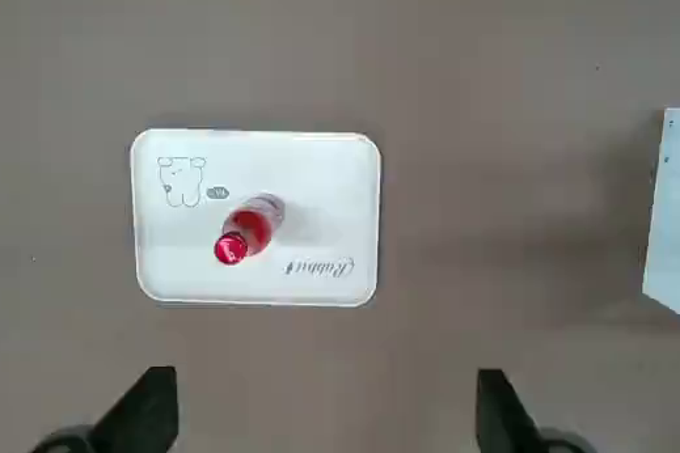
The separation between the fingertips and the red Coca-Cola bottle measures 37 centimeters.
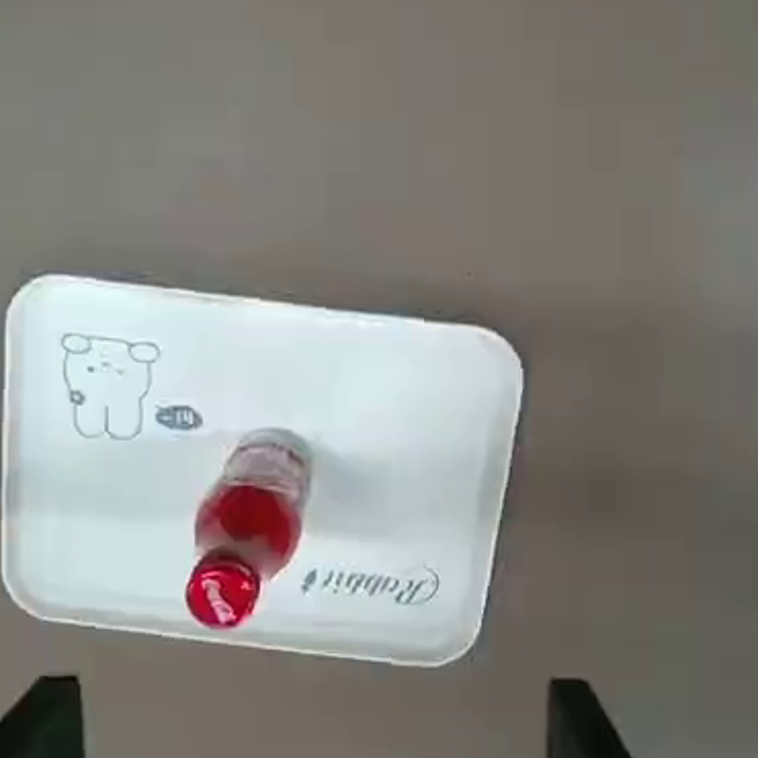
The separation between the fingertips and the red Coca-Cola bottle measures 21 centimeters.
